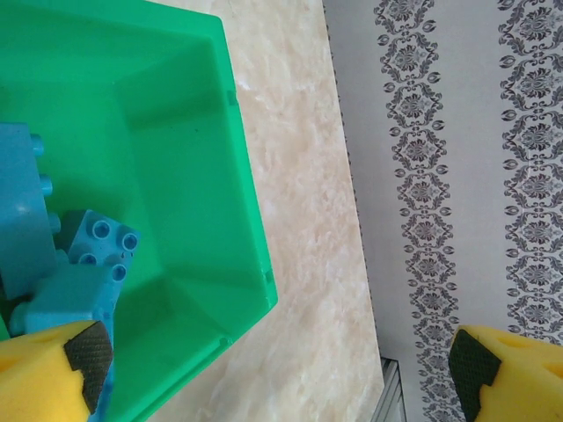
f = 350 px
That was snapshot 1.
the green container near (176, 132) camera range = 17.5 centimetres
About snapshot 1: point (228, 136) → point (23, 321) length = 10.5 centimetres
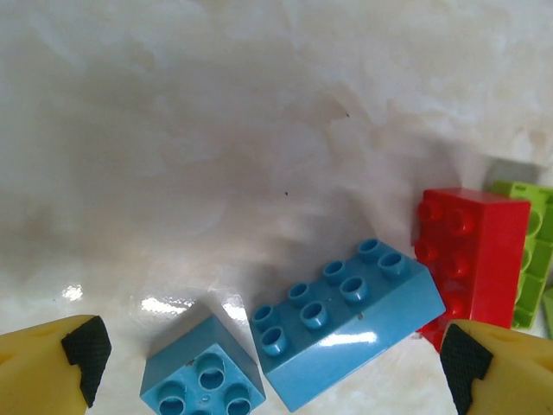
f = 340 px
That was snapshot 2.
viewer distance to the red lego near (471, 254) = 12.0 centimetres
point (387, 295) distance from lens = 11.1 centimetres
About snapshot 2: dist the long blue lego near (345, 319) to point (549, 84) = 13.3 centimetres
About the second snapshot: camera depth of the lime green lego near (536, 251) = 14.8 centimetres
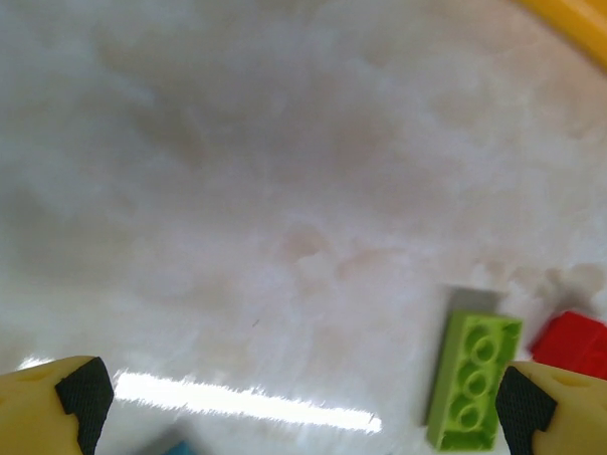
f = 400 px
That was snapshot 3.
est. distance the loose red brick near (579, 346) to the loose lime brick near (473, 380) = 5.1 centimetres
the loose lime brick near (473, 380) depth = 18.0 centimetres
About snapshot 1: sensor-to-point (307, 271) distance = 36.5 centimetres
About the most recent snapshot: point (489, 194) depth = 18.1 centimetres
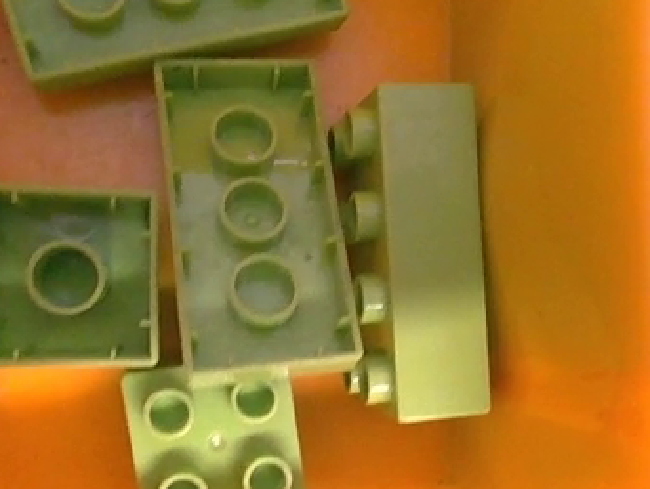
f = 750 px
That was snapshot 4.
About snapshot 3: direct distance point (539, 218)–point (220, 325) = 15.7 centimetres
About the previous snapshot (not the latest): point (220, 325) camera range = 15.3 centimetres
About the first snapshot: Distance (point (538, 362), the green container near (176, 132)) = 16.5 centimetres
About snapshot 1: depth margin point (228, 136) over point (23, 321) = 4.5 centimetres
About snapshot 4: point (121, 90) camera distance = 16.3 centimetres
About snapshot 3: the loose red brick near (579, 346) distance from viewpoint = 18.0 centimetres
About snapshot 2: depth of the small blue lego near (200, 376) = 11.0 centimetres
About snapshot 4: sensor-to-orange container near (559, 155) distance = 12.5 centimetres
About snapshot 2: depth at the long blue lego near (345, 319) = 11.2 centimetres
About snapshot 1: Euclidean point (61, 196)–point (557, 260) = 52.6 centimetres
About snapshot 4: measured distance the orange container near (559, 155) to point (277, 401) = 7.0 centimetres
